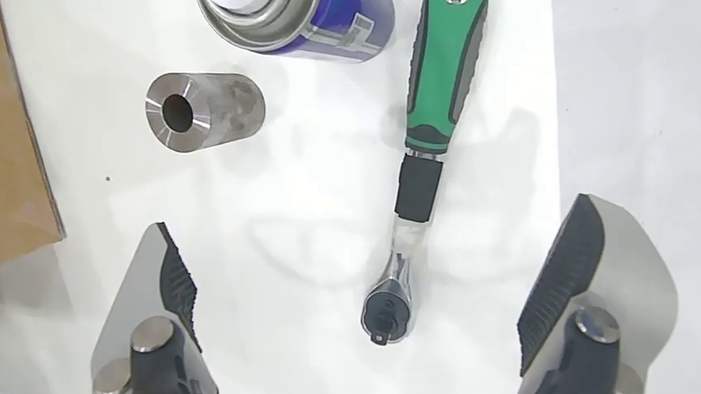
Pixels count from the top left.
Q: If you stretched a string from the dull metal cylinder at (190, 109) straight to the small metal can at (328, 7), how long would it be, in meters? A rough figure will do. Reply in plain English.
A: Straight-line distance, the dull metal cylinder at (190, 109) to the small metal can at (328, 7): 0.11 m.
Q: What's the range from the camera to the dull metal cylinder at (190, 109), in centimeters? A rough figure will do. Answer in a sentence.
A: Relative to the camera, the dull metal cylinder at (190, 109) sits at a depth of 20 cm.
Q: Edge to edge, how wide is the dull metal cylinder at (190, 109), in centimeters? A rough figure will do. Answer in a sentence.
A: A grasp on the dull metal cylinder at (190, 109) requires a jaw opening of about 4 cm.
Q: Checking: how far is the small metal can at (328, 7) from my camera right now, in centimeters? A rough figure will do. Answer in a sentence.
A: Along the camera's viewing axis, the small metal can at (328, 7) is 13 cm out.
